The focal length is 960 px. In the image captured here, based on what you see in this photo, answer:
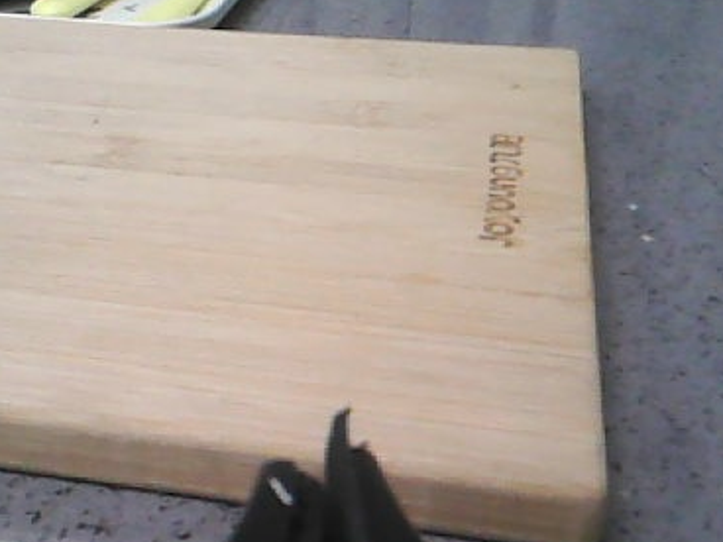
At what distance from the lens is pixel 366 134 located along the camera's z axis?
31.1 centimetres

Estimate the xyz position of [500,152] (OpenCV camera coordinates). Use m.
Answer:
(0.042, -0.037, 0.300)

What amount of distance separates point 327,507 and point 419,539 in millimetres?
11

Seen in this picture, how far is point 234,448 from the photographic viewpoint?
19.0 centimetres

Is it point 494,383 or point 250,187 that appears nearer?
point 494,383

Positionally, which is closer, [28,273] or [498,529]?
[498,529]

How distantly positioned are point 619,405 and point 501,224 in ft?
0.20

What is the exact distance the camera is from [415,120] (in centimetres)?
32.0

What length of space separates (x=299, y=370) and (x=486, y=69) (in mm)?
189

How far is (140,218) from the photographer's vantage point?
0.859 ft

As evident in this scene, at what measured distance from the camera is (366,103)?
33.3 centimetres

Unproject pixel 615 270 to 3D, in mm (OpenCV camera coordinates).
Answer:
(71, 0, 276)

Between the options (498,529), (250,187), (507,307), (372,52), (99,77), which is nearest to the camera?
(498,529)

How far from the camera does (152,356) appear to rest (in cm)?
21.2

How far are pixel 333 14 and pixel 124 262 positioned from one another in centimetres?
26.2

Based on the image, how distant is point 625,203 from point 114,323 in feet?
0.55

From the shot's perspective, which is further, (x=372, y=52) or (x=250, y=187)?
(x=372, y=52)

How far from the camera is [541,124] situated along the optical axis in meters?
0.32

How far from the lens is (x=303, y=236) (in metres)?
0.26

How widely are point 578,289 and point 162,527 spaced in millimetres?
113

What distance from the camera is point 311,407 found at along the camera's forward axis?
0.652 feet

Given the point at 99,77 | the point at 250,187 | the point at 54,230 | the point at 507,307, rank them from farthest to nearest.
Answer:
the point at 99,77 → the point at 250,187 → the point at 54,230 → the point at 507,307

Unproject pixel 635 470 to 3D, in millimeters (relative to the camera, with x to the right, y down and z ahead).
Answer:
(58, 42, 209)
